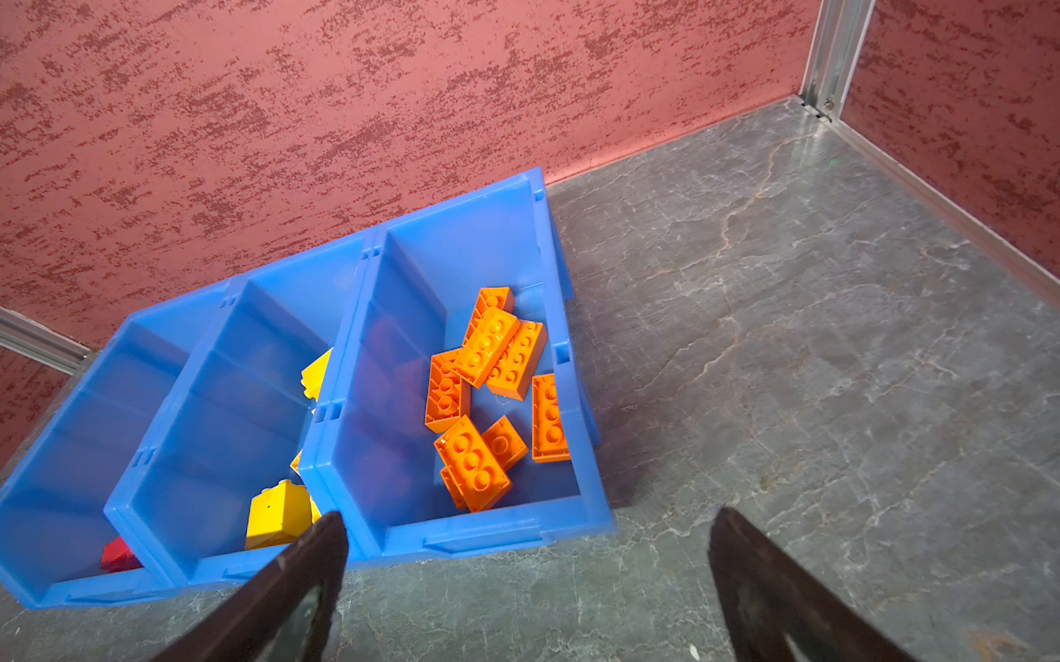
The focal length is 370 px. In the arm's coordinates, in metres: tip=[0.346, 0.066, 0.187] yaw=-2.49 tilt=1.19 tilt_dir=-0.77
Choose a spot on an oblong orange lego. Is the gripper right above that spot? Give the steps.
Oblong orange lego: pixel (480, 352)
Going straight down, the gripper lands at: (622, 600)
Error right in the picture ≈ -0.085 m
Error up in the picture ≈ 0.163 m
Picture right, in the arm's axes = (cos(yaw), sin(yaw)) = (cos(-2.49), sin(-2.49)) = (-0.795, -0.606)
Picture up, in the arm's axes = (-sin(yaw), cos(yaw)) = (0.606, -0.795)
Move = error right · picture right + error up · picture up = -0.085 · (-0.795, -0.606) + 0.163 · (0.606, -0.795) = (0.166, -0.078) m
New position = tip + move = (0.346, 0.066) + (0.166, -0.078) = (0.512, -0.012) m
Length of the move = √(0.166² + (-0.078)²) = 0.183 m
Lined up (within 0.02 m)? 0.183 ≥ 0.02, so no
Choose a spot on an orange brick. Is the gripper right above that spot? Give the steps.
Orange brick: pixel (480, 479)
Going straight down, the gripper lands at: (622, 600)
Error right in the picture ≈ -0.083 m
Error up in the picture ≈ 0.067 m
Picture right, in the arm's axes = (cos(yaw), sin(yaw)) = (cos(-2.49), sin(-2.49)) = (-0.795, -0.606)
Picture up, in the arm's axes = (-sin(yaw), cos(yaw)) = (0.606, -0.795)
Move = error right · picture right + error up · picture up = -0.083 · (-0.795, -0.606) + 0.067 · (0.606, -0.795) = (0.107, -0.003) m
New position = tip + move = (0.346, 0.066) + (0.107, -0.003) = (0.453, 0.063) m
Length of the move = √(0.107² + (-0.003)²) = 0.107 m
Lined up (within 0.02 m)? 0.107 ≥ 0.02, so no
